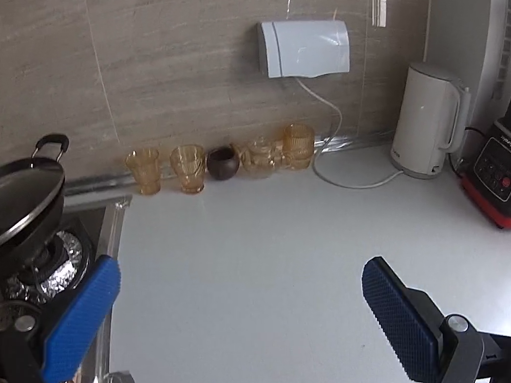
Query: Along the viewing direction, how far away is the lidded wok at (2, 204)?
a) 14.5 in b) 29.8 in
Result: a
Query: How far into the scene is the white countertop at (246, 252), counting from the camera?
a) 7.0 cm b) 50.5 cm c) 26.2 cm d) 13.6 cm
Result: b
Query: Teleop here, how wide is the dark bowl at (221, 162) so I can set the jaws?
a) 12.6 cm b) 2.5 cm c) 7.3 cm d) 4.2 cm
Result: c
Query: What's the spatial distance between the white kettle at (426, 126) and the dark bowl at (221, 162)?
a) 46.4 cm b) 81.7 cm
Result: a
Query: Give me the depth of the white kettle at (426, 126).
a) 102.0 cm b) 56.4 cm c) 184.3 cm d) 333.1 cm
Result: b
